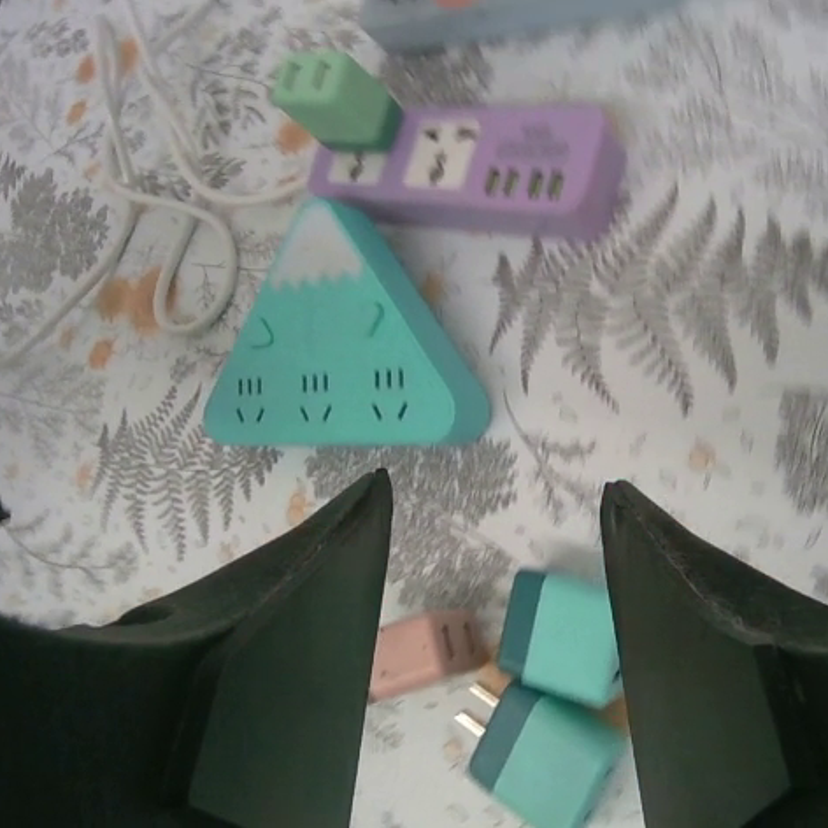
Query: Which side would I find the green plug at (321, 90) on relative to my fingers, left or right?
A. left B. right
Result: A.
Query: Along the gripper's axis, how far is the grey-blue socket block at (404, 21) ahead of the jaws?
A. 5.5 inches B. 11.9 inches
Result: B.
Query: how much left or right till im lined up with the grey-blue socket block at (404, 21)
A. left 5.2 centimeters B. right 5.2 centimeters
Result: A.
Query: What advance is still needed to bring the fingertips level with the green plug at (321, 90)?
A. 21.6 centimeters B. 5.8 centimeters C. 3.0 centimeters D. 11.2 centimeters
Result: A.
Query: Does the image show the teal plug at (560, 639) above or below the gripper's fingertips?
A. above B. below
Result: B.
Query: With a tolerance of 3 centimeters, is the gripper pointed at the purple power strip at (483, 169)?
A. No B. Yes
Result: A.
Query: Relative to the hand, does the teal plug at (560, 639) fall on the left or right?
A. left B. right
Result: B.
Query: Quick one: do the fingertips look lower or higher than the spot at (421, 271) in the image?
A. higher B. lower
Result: B.
